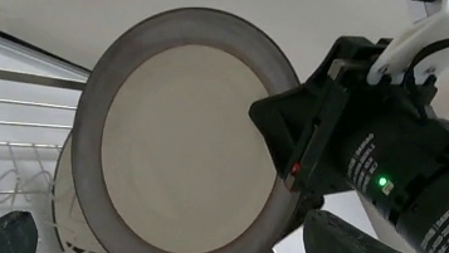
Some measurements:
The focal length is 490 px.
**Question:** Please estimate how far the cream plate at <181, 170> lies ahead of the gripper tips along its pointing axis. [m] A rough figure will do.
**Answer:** Looking down the gripper's axis, the fingertips are behind the cream plate at <181, 170> by 0.17 meters.

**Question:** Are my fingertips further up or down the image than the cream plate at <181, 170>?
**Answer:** The fingertips are further down in the image.

